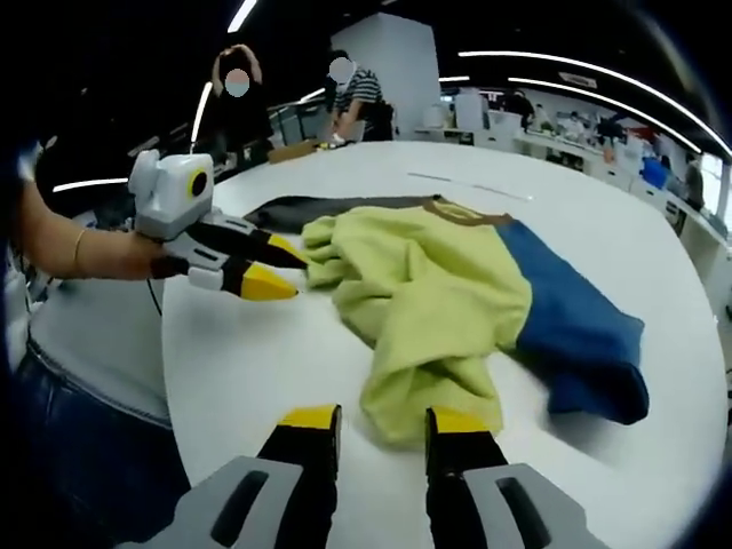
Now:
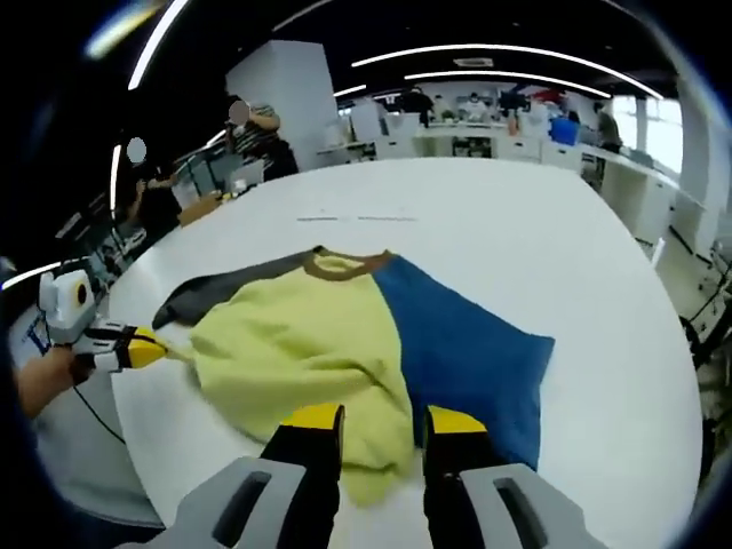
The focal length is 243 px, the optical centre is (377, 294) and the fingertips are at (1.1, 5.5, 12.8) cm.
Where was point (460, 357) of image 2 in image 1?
[578, 311]
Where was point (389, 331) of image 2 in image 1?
[515, 276]
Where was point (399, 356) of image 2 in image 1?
[528, 297]
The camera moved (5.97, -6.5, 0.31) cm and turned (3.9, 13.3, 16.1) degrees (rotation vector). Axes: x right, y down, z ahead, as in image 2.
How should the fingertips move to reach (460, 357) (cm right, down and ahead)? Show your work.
Match in image 1: (578, 311)
Lens distortion: too large to triangulate
Estimated depth: about 17.9 cm
Right of the camera: about 6.5 cm
Down from the camera: about 4.9 cm
From the fingertips = (right, down, depth) - fingertips = (6.5, 4.9, 17.9) - (1.1, 5.5, 12.8) = (5.4, -0.6, 5.1) cm
If I closed now, would that point be between the fingertips? no
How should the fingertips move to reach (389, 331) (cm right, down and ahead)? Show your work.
Match in image 1: (515, 276)
Lens distortion: too large to triangulate
Estimated depth: about 21.8 cm
Right of the camera = (x - centre x) * depth / focal length = (389 - 377) * 21.8 / 243 = 1.1 cm
Down from the camera = (y - centre y) * depth / focal length = (331 - 294) * 21.8 / 243 = 3.3 cm
From the fingertips = (right, down, depth) - fingertips = (1.1, 3.3, 21.8) - (1.1, 5.5, 12.8) = (0.0, -2.2, 9.0) cm
If I closed now, would that point be between the fingertips? no
